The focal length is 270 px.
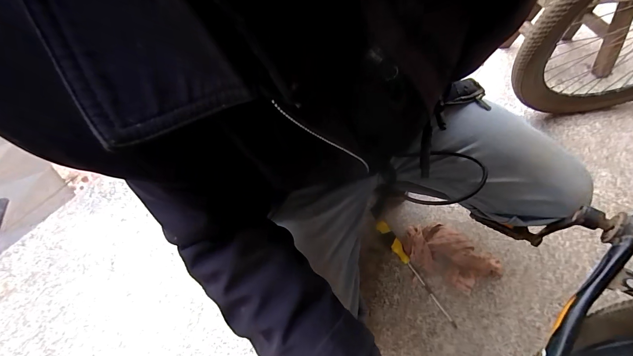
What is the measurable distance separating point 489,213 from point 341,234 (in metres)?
0.26

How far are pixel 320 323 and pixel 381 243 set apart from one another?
1.313 ft

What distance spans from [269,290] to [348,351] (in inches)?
3.66

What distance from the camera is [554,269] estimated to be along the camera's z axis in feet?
1.90

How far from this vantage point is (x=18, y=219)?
99.1 centimetres

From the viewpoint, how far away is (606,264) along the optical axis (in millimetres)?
320

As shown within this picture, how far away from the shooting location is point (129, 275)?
2.224ft

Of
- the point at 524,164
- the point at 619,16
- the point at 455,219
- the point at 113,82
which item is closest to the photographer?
the point at 113,82

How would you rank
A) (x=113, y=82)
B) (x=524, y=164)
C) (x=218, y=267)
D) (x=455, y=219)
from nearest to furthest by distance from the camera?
(x=113, y=82), (x=218, y=267), (x=524, y=164), (x=455, y=219)

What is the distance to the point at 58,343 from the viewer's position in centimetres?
60.3

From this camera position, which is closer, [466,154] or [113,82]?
[113,82]

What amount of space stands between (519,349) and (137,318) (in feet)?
2.57

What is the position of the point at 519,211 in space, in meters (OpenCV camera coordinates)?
(0.314, 0.052, 0.425)

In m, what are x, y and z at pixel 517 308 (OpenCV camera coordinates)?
(0.399, 0.261, 0.546)

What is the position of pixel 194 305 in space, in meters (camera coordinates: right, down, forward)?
(-0.277, 0.289, 0.622)

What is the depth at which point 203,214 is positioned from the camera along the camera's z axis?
0.25 metres

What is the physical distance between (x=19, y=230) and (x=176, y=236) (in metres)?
1.15

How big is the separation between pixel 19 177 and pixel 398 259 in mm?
1438

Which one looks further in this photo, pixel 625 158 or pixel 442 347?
pixel 625 158

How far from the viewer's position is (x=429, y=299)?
0.58 metres

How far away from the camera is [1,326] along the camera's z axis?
0.63 metres

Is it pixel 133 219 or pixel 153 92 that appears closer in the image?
pixel 153 92

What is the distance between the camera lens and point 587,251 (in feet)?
1.94
